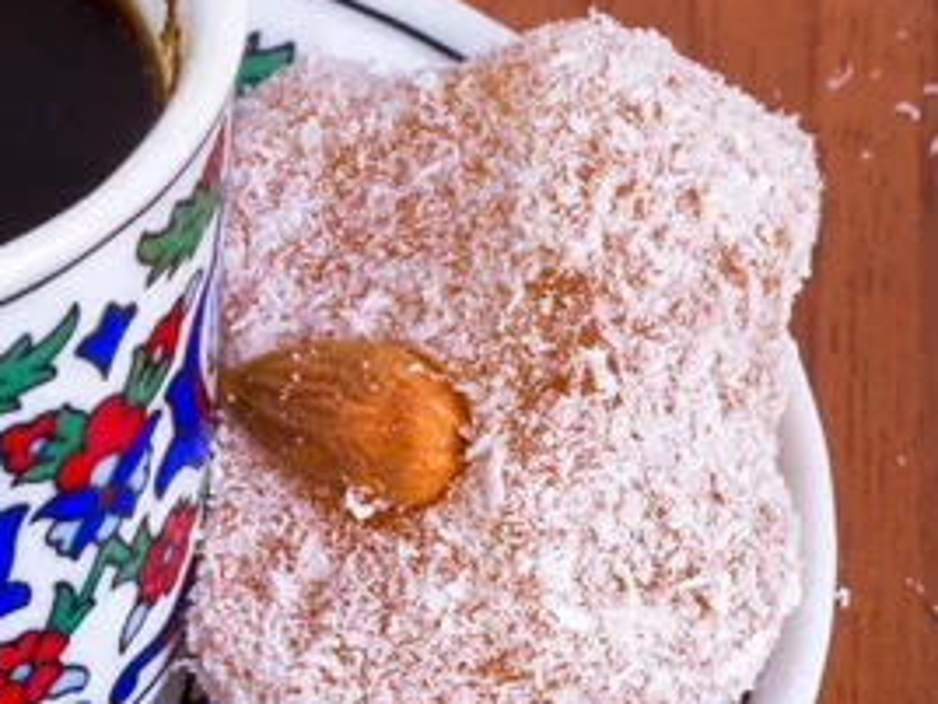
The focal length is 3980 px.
Q1. Find the depth of the almond on sweet. Report lengths in millimeters. Return JSON.
A1. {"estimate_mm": 280}

Q2. How far from the camera would you say pixel x=64, y=271 is? Report lengths in millimeters. Return JSON.
A2. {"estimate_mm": 253}

Q3. How much distance separates the camera from pixel x=306, y=33? Report lengths in millimeters. Return JSON.
A3. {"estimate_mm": 321}

Q4. I'd like to know the distance between the almond on sweet @ x=355, y=418 and pixel x=82, y=124. Report lengths in millimeters. Return JSON.
A4. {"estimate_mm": 28}

Q5. Camera-to-pixel x=726, y=246 range? Report lengths in millimeters. Return JSON.
A5. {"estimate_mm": 288}

Q6. What's the camera depth reading for pixel x=82, y=124? Report lengths in millimeters. Return JSON.
A6. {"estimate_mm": 275}

Q7. Let me check the distance from pixel x=64, y=271 to pixel x=726, y=246. Report lengths in millimeters. Return JSON.
A7. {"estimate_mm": 57}

